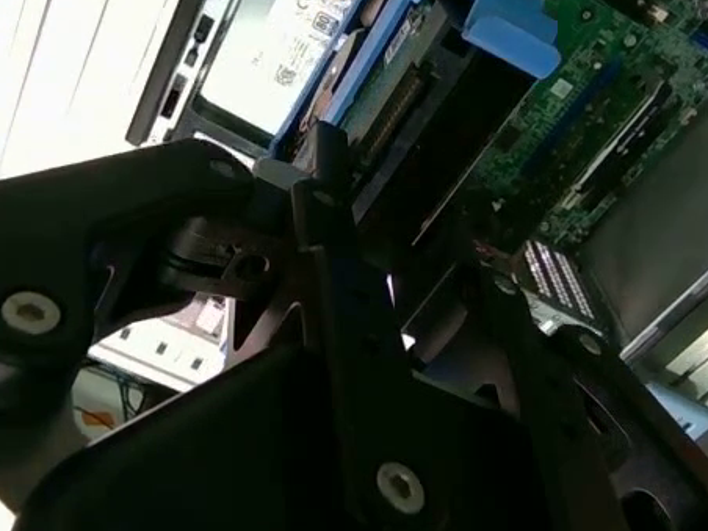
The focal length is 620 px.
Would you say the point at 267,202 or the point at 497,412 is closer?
the point at 497,412

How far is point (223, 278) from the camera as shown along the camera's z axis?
4.32 inches

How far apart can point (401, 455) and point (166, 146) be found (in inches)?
2.54

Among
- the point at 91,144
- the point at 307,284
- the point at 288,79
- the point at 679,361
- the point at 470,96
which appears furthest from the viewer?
the point at 679,361

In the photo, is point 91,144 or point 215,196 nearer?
point 215,196

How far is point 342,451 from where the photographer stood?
0.223 feet

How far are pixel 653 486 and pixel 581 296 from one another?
1.319 feet

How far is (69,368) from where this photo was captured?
68 millimetres

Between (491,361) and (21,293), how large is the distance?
2.77 inches

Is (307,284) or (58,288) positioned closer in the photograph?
(58,288)

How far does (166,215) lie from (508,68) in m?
0.075

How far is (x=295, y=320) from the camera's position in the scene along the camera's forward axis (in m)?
0.095

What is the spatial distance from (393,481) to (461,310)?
57 mm

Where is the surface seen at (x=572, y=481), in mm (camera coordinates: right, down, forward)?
(27, 27, 80)

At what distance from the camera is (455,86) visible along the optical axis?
12.6 cm

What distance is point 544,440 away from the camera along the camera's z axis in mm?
84

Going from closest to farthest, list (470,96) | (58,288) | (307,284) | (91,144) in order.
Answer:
(58,288) → (307,284) → (470,96) → (91,144)

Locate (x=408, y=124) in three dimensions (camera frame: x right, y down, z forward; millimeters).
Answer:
(12, -30, 133)

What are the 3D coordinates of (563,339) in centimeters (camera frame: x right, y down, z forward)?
(3.9, 1.4, 11.9)

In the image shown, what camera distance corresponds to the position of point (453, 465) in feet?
0.253

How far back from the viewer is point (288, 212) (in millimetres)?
112

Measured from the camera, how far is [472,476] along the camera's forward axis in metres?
0.079

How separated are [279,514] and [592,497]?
0.040 meters
